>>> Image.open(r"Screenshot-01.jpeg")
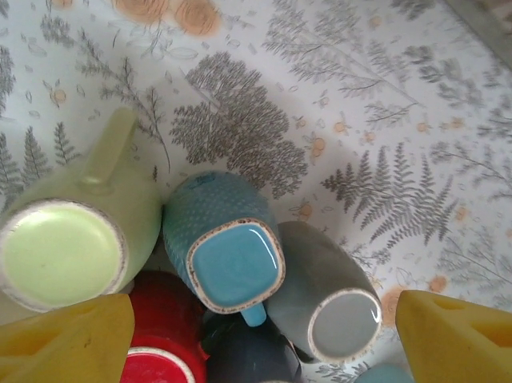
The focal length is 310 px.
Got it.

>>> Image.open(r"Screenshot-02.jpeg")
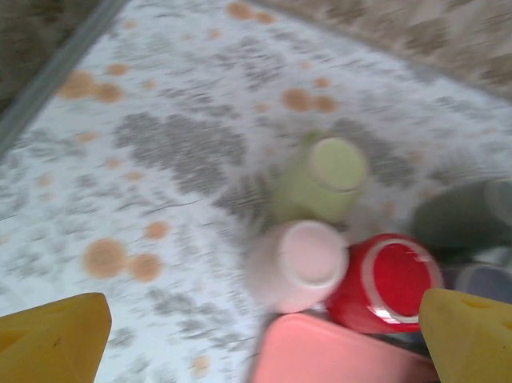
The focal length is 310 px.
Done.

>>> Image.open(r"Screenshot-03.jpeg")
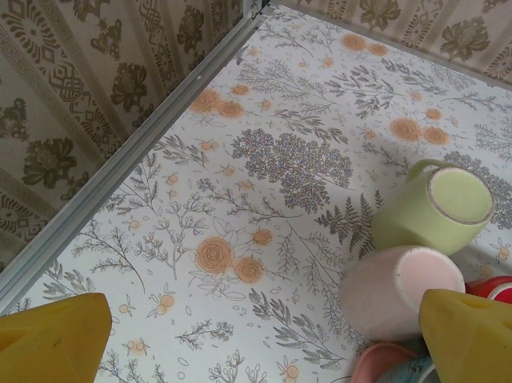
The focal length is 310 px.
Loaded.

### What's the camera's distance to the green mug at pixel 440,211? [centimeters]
25.6

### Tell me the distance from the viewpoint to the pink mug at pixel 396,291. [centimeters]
22.8

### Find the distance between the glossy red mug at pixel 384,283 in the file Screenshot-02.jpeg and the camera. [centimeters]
25.7

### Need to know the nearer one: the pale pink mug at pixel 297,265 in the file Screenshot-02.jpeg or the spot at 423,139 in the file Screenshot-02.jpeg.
pale pink mug at pixel 297,265 in the file Screenshot-02.jpeg

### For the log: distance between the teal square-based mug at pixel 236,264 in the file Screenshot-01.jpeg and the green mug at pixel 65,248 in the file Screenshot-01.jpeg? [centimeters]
8.2

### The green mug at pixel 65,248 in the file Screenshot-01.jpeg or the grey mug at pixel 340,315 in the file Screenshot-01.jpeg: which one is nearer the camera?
green mug

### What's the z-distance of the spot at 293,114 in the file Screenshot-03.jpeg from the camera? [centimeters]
42.8

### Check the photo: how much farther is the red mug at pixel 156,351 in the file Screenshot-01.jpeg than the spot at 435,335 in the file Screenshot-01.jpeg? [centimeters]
10.5

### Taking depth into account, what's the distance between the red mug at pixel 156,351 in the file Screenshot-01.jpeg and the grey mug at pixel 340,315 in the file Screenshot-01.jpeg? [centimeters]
11.1

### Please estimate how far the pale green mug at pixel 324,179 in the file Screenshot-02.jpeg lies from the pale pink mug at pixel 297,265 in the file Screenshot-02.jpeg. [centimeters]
7.7

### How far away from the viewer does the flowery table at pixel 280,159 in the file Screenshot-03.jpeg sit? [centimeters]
39.5

